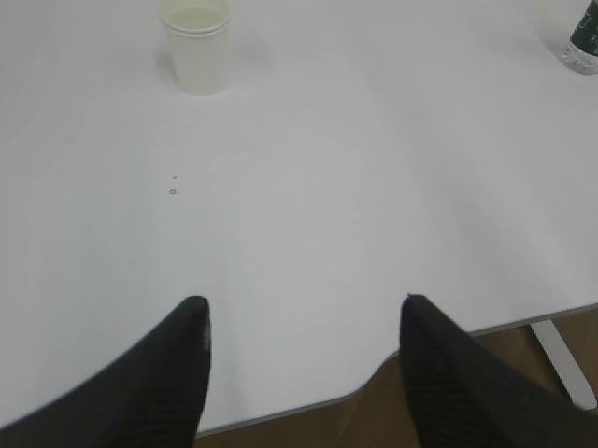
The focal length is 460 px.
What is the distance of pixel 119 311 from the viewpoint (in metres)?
0.360

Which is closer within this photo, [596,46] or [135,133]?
[135,133]

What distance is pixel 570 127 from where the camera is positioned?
0.543 meters

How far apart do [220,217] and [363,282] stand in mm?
142

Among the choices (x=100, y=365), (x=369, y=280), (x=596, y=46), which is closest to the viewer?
(x=100, y=365)

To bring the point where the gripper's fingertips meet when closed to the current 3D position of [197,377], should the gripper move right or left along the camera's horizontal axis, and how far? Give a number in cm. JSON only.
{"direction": "left", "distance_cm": 2.5}

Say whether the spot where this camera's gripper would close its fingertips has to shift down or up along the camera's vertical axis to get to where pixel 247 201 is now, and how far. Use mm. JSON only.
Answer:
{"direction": "up", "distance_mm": 39}

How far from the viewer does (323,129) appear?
505 millimetres

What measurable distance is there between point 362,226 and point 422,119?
0.574 feet

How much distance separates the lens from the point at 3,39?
546 mm

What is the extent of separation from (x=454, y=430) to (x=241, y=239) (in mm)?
336

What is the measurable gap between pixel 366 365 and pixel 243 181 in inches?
8.11

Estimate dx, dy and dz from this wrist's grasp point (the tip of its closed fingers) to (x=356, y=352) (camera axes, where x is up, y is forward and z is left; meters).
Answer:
(-0.080, 0.238, -0.042)

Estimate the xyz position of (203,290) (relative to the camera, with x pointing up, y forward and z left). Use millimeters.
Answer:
(-67, 377, 79)

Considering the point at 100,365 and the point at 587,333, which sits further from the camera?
the point at 587,333

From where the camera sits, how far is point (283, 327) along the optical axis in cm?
36.5

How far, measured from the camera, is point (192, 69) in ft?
1.606

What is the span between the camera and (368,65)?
0.581 meters

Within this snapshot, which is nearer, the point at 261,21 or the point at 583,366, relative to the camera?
the point at 261,21

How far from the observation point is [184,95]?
518 mm

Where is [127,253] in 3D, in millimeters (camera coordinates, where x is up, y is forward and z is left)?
(-38, 392, 146)

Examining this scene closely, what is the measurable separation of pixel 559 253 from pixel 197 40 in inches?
15.78

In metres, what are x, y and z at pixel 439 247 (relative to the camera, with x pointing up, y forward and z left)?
(-0.036, 0.424, -0.129)

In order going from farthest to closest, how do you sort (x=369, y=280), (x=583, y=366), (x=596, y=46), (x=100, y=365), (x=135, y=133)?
(x=583, y=366) → (x=596, y=46) → (x=135, y=133) → (x=369, y=280) → (x=100, y=365)

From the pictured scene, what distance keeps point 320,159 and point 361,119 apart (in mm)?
80

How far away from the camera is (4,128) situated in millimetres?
463

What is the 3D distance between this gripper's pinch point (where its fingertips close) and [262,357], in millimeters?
244
